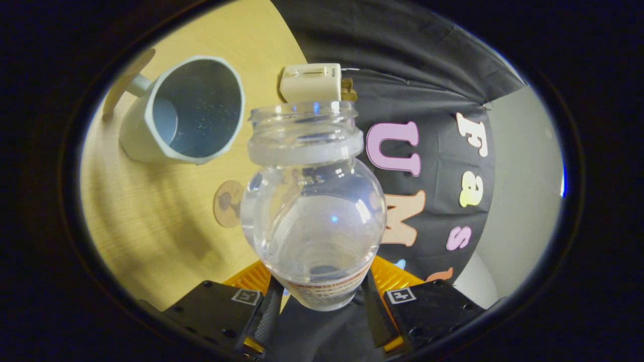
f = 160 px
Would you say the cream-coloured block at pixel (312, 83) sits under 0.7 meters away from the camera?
Yes.
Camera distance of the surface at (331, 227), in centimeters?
The surface at (331, 227) sits about 6.2 centimeters away.
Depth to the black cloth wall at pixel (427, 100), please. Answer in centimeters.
Estimated at 80.3 centimeters.
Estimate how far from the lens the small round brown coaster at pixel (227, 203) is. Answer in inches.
That's 9.5 inches.
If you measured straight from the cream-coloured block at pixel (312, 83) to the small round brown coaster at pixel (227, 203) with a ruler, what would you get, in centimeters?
36.6 centimeters
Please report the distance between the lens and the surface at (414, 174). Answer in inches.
I'd estimate 32.5 inches.
